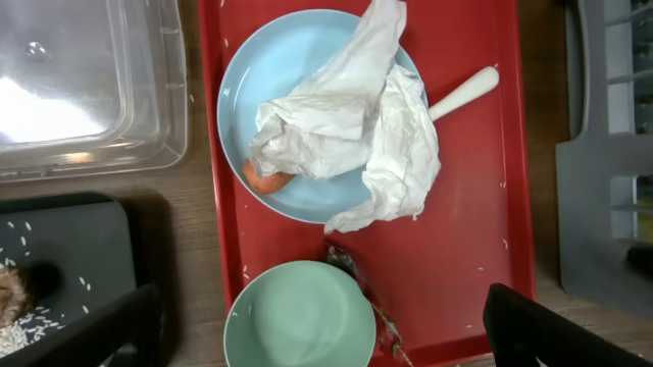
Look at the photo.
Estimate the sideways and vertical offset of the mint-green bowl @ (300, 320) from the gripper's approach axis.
0.024 metres to the left and 0.172 metres down
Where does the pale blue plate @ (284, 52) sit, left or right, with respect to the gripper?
left
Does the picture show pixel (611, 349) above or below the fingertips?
below
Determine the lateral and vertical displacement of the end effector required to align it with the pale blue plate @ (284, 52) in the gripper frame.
0.038 metres to the left and 0.048 metres up
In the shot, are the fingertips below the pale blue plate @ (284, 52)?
yes
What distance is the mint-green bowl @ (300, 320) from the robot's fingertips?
0.226 metres
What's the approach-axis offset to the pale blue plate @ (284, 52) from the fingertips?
0.241 metres
